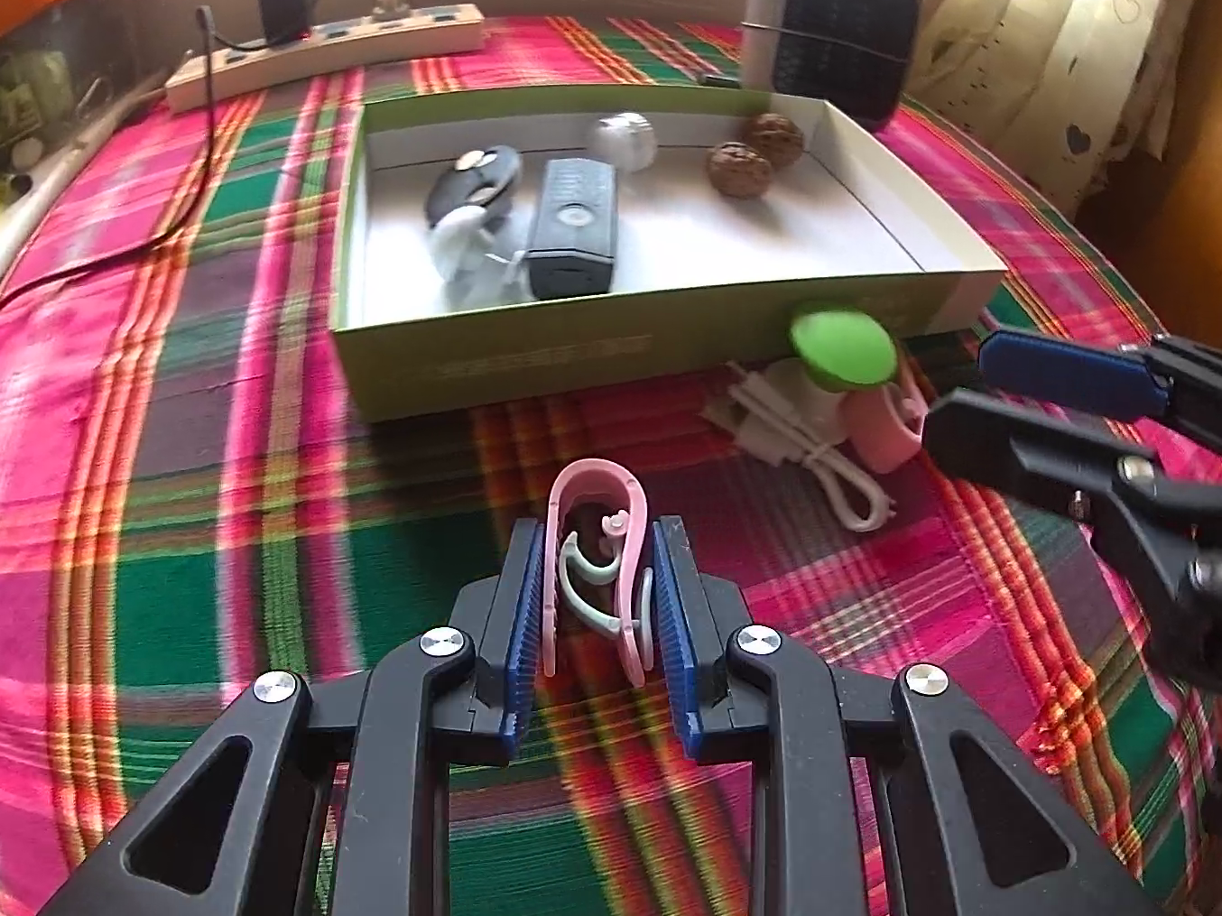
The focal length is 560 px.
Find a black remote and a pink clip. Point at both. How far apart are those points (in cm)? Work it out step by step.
Black remote: at (573, 228), depth ≈ 16.8 cm
Pink clip: at (884, 420), depth ≈ 13.9 cm
Gap in the image plane ≈ 10.4 cm
Depth gap = 16.8 − 13.9 = 2.9 cm
Total distance = √(gap in the image plane² + depth gap²) = √(10.4² + 2.9²) = 10.8 cm
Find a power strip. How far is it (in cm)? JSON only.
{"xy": [432, 29], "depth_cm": 32.9}
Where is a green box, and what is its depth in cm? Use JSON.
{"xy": [809, 245], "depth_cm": 21.8}
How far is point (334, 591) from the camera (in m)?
0.115
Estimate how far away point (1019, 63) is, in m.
0.495
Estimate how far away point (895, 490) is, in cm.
14.7
